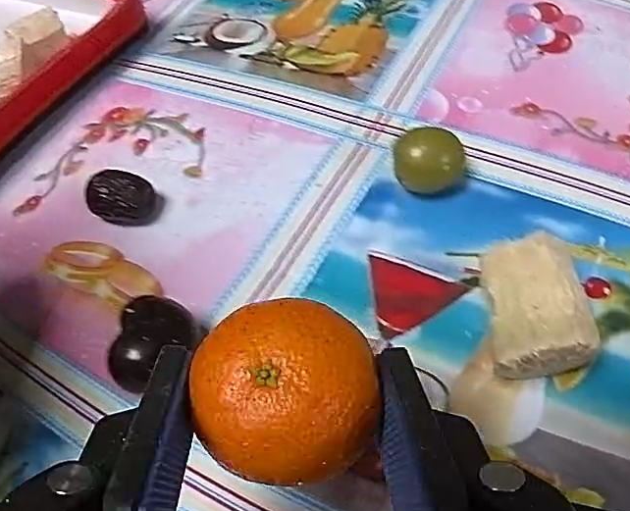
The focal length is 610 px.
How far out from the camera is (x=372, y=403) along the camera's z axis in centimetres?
10.9

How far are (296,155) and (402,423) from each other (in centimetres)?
15.1

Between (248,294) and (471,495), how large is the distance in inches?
4.91

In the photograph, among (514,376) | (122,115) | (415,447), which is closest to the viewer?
(415,447)

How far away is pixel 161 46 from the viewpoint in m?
0.292

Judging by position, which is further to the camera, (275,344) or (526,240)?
(526,240)

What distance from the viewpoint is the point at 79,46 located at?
0.256m

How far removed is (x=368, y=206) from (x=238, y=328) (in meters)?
0.111

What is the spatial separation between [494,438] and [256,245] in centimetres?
10.1

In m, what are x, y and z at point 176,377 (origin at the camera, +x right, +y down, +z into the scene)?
(-0.026, 0.023, 0.111)

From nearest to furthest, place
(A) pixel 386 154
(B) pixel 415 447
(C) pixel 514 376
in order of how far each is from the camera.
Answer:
(B) pixel 415 447
(C) pixel 514 376
(A) pixel 386 154

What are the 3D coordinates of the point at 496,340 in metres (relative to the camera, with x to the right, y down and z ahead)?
(0.048, 0.023, 0.153)

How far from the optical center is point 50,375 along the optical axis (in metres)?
0.181

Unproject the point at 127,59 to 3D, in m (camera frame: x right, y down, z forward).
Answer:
(-0.097, -0.101, 0.290)

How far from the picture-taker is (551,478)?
5.84 inches

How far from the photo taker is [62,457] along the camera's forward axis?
16.3 cm

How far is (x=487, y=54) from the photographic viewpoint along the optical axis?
10.19 inches

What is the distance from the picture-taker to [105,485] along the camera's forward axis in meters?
0.081

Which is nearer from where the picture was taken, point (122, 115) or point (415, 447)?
point (415, 447)

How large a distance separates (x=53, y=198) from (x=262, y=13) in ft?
0.494

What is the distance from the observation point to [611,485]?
0.473ft

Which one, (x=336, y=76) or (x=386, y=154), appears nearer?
(x=386, y=154)

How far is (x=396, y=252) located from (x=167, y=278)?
7.8 cm
